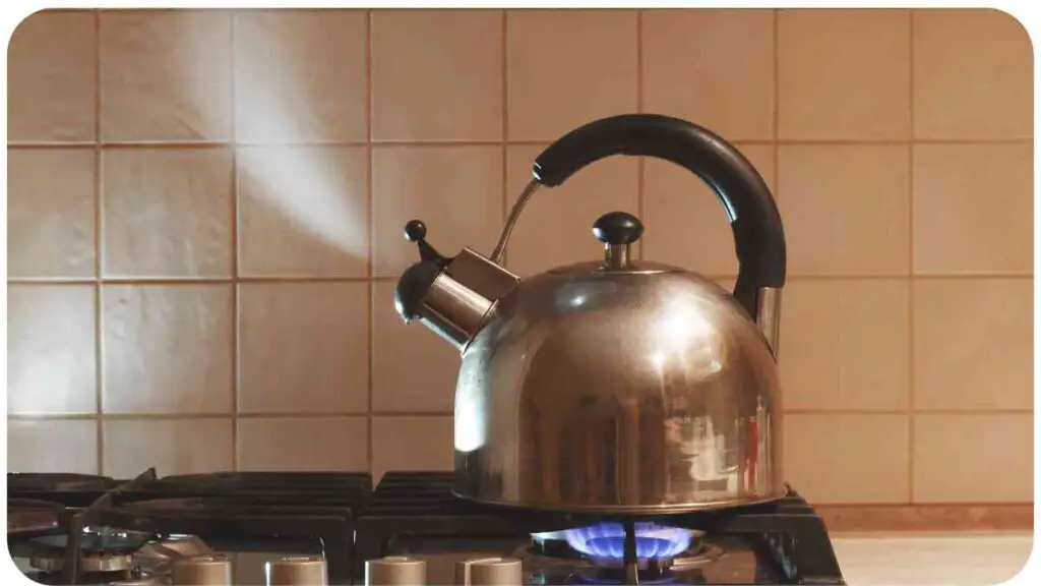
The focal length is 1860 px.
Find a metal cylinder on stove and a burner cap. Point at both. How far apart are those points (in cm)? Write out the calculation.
Metal cylinder on stove: pixel (488, 573), depth ≈ 105.5 cm
Burner cap: pixel (90, 548), depth ≈ 115.3 cm
Gap in the image plane ≈ 24.8 cm
Depth gap = 115.3 - 105.5 = 9.8 cm
Straight-line distance = √(gap in the image plane² + depth gap²) = √(24.8² + 9.8²) = 26.7 cm
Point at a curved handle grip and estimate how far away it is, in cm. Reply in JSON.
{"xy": [697, 162], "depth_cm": 125.2}
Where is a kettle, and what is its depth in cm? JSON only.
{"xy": [616, 348], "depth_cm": 117.2}
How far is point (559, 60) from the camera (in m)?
1.46
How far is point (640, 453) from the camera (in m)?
1.16
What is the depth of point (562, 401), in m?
1.17
